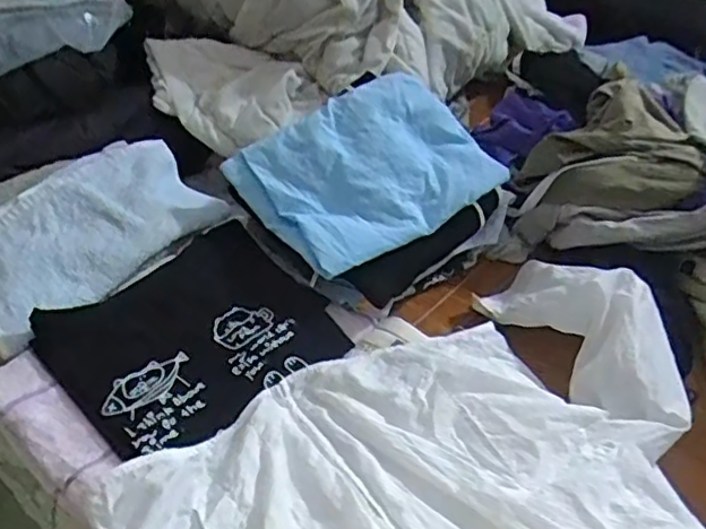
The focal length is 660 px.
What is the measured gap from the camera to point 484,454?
0.559 metres

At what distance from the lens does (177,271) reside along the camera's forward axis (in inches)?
27.70

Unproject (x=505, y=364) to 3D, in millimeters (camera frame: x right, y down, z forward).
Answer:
(149, 98, 649)

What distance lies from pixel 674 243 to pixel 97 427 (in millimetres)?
660

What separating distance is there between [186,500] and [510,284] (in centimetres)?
48.8

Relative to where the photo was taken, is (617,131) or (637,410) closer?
(637,410)

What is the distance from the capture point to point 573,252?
32.43 inches

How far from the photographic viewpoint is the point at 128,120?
887 millimetres

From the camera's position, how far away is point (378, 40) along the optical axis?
0.902 meters

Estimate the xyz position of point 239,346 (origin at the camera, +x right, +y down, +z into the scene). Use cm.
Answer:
(-11.5, 8.3, 66.7)

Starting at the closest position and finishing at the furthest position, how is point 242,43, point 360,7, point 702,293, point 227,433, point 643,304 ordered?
point 227,433, point 643,304, point 702,293, point 360,7, point 242,43

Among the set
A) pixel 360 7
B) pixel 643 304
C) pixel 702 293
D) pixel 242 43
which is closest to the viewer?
pixel 643 304

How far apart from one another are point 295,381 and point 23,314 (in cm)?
28.6

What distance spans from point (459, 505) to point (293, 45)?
0.655 metres

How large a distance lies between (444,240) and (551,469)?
0.289m

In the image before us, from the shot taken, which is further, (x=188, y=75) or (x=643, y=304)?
(x=188, y=75)

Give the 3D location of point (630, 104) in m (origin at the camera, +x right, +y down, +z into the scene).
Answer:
(0.335, -0.193, 0.800)

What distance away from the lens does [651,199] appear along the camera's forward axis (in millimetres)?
782

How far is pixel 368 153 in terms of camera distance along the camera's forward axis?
754mm

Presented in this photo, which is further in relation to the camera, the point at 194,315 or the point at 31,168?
the point at 31,168

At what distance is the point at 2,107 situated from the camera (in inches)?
30.72

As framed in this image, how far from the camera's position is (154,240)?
747 millimetres

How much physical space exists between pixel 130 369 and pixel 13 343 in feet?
0.394
